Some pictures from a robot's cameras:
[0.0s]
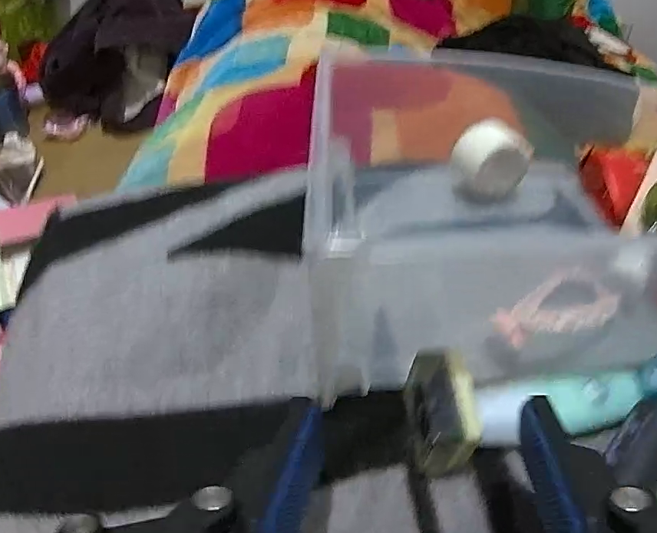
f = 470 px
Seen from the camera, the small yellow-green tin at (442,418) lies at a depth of 13.5 cm.
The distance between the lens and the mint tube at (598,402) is 14.5 cm.
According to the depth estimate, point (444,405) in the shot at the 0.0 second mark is 13.8 cm from the camera.
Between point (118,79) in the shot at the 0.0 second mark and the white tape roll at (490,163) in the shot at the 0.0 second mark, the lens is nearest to the white tape roll at (490,163) in the shot at the 0.0 second mark.
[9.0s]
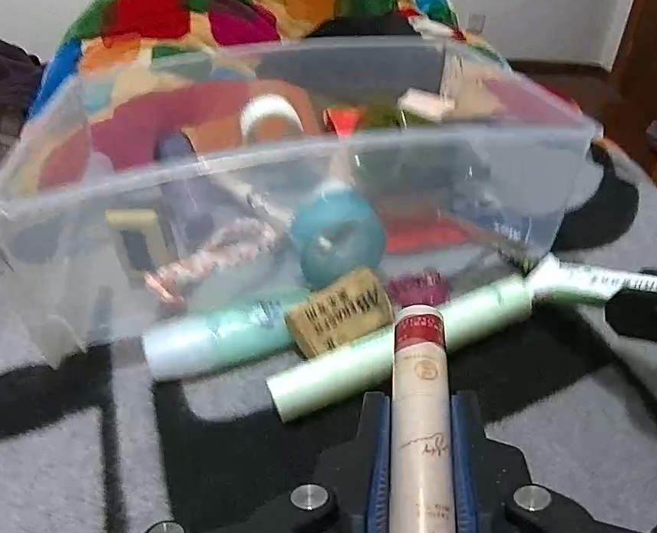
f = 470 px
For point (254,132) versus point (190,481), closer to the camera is point (190,481).
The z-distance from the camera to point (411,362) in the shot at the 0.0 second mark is 15.8 cm.
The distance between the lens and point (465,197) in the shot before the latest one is 25.5 cm.
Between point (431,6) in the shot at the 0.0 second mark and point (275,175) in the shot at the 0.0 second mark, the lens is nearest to point (275,175) in the shot at the 0.0 second mark.
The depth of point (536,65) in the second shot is 204.0 cm.
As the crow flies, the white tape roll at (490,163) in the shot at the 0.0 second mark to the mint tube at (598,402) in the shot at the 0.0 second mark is 14.7 cm.
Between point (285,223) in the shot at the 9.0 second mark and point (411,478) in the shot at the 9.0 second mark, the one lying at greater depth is point (285,223) in the shot at the 9.0 second mark.
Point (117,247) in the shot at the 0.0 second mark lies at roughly 23.0 cm from the camera.
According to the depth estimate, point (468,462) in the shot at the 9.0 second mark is 8.6 cm from the camera.
